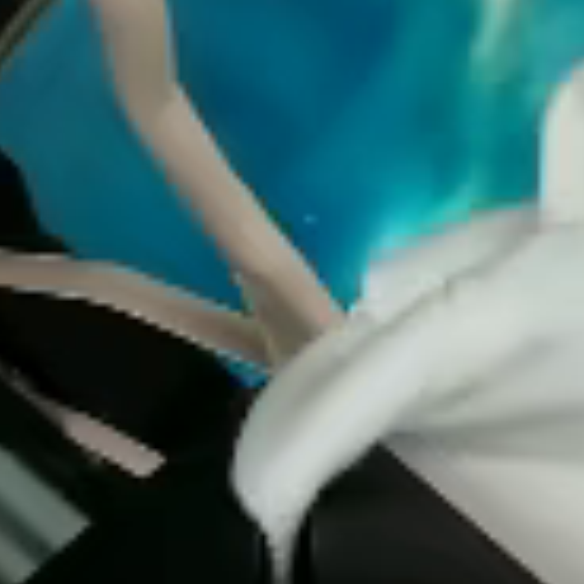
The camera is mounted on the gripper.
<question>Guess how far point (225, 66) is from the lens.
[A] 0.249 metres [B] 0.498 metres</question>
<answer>B</answer>
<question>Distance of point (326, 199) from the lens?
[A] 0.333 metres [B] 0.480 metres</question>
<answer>B</answer>
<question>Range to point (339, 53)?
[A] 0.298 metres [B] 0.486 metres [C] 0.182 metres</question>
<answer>B</answer>
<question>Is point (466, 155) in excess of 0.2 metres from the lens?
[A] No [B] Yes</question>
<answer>B</answer>
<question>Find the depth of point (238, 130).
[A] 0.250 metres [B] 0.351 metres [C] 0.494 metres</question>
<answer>C</answer>
